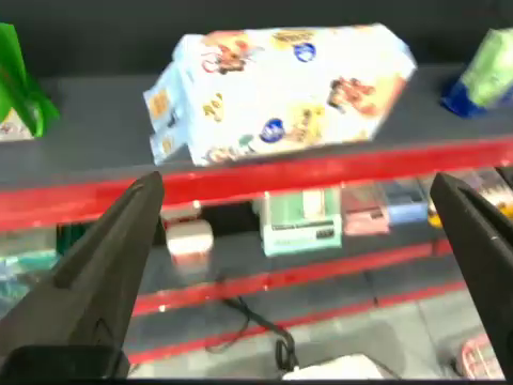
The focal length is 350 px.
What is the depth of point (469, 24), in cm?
59.6
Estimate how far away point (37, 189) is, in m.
0.312
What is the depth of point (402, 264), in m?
1.251
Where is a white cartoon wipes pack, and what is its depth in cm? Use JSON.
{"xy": [279, 91], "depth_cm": 28.7}
